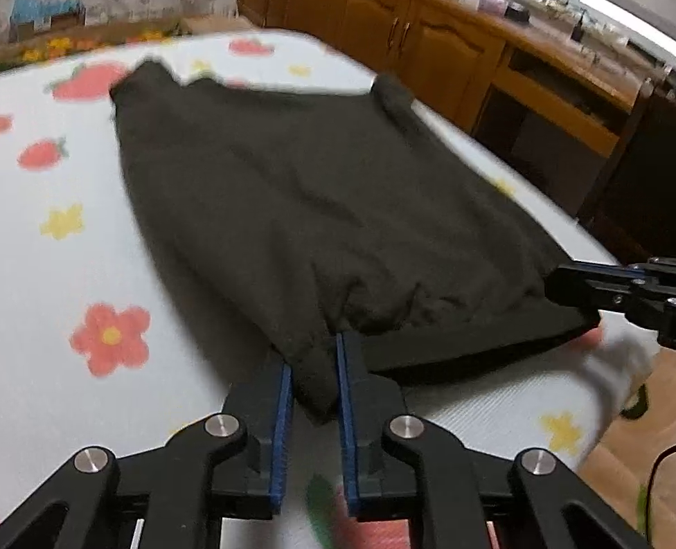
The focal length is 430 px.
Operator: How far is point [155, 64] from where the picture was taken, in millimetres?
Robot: 271 mm
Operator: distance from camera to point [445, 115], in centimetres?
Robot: 135.4 cm
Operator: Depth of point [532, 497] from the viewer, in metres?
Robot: 0.057 m
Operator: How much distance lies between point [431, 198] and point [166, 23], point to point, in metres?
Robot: 1.339 m
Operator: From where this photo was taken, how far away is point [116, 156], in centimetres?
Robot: 23.0 cm
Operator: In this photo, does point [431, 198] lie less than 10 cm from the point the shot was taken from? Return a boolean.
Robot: False
